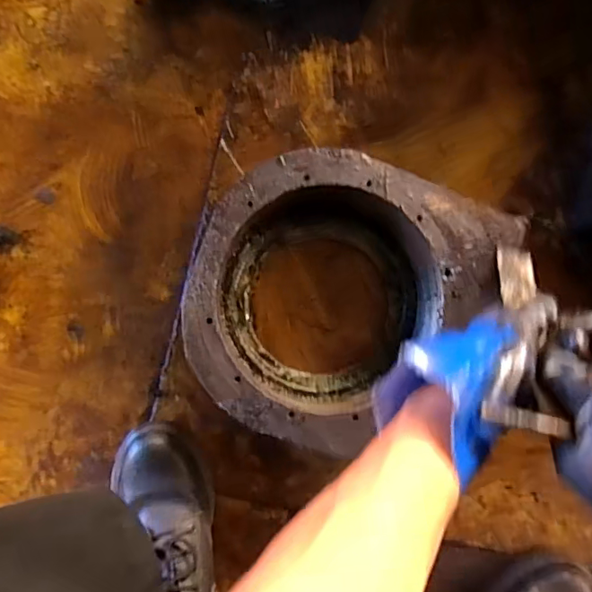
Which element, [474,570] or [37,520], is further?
[474,570]

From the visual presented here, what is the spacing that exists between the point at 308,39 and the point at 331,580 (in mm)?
598

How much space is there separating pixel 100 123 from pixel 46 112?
6.5 centimetres

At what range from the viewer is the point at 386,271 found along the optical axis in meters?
0.63

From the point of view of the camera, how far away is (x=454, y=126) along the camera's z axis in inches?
25.95

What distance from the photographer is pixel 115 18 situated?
63.5cm

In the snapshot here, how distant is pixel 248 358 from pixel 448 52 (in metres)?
0.46

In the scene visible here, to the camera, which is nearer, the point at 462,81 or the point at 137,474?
the point at 137,474

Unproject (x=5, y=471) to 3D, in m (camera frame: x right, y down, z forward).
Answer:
(-0.330, 0.200, 0.596)

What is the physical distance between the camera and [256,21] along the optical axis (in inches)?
25.33

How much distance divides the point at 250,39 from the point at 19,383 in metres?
0.49

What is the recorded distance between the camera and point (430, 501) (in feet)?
1.12

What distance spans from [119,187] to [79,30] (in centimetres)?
19.7

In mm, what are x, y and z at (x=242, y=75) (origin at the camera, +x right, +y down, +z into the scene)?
(-66, -271, 643)

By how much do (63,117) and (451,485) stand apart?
582 millimetres

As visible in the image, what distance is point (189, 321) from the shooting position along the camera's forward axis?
19.85 inches

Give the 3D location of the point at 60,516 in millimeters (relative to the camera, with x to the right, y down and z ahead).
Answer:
(-172, 161, 382)

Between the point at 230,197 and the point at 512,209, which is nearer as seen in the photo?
the point at 230,197

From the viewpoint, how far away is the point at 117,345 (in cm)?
61.9

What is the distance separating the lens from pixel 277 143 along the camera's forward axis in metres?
0.64

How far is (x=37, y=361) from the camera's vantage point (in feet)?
2.01

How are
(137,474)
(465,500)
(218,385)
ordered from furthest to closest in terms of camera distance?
(465,500), (137,474), (218,385)

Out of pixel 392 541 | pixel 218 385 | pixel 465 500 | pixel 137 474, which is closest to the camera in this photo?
pixel 392 541
